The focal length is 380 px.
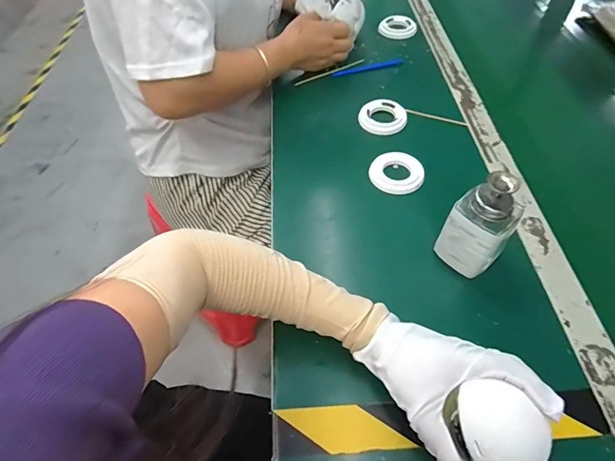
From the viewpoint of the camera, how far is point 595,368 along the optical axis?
0.372 meters

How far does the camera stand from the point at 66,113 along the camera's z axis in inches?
76.62

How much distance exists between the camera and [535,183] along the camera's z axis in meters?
1.007

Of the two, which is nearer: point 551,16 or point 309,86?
point 309,86

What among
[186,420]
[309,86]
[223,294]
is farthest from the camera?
[309,86]

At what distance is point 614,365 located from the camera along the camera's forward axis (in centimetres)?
37.2

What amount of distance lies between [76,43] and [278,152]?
219.7 centimetres

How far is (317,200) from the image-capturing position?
82.4 centimetres

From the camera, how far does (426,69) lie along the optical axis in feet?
2.279

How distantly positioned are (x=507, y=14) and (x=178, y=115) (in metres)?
1.470

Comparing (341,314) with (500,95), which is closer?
(341,314)

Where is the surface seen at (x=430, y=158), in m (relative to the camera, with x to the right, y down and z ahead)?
(0.233, -0.136, 0.727)

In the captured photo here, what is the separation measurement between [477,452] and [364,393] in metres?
0.114

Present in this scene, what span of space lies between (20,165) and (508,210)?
6.790 ft

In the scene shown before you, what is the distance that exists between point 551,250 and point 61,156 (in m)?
1.989

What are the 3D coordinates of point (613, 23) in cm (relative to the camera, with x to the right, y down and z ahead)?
(61.1, -41.2, 76.7)

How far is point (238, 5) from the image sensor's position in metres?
0.571

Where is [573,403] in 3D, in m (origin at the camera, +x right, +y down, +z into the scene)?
(0.246, 0.160, 0.355)

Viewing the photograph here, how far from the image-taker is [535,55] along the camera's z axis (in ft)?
4.019

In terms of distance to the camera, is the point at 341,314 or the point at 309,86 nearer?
the point at 341,314

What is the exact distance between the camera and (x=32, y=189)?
5.493 feet

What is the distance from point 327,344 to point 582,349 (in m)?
0.255

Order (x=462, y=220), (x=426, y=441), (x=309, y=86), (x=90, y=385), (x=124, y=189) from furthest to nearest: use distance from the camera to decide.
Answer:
(x=124, y=189) > (x=309, y=86) > (x=462, y=220) > (x=426, y=441) > (x=90, y=385)
